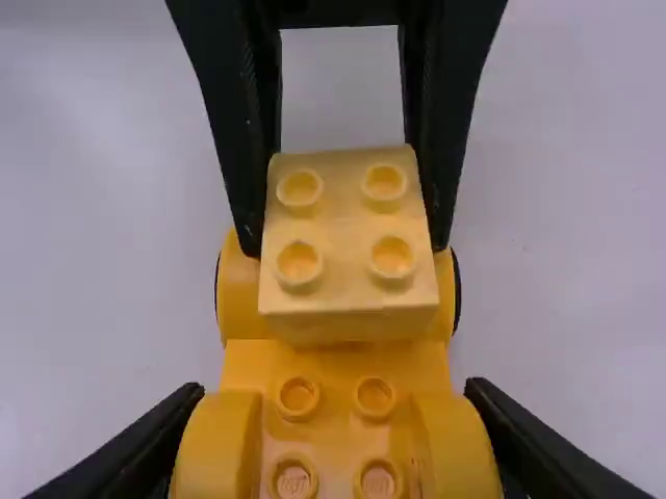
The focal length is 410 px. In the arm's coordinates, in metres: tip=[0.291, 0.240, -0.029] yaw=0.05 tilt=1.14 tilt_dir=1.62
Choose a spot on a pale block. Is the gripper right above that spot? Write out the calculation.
Pale block: at (346, 234)
Where the gripper would land: (337, 403)
Offset right in the image ≈ 0.002 m
Offset up in the image ≈ 0.023 m
Image right, in the arm's axes = (cos(yaw), sin(yaw)) = (cos(0.05), sin(0.05)) = (0.999, 0.050)
Image up, in the arm's axes = (-sin(yaw), cos(yaw)) = (-0.050, 0.999)
Move = offset right · image right + offset up · image up = 0.002 · (0.999, 0.050) + 0.023 · (-0.050, 0.999) = (0.001, 0.023) m
Target = tip + move = (0.291, 0.240) + (0.001, 0.023) = (0.292, 0.263) m
Length of the move = √(0.001² + 0.023²) = 0.023 m
Lined up (within 0.02 m)? 0.023 ≥ 0.02, so no
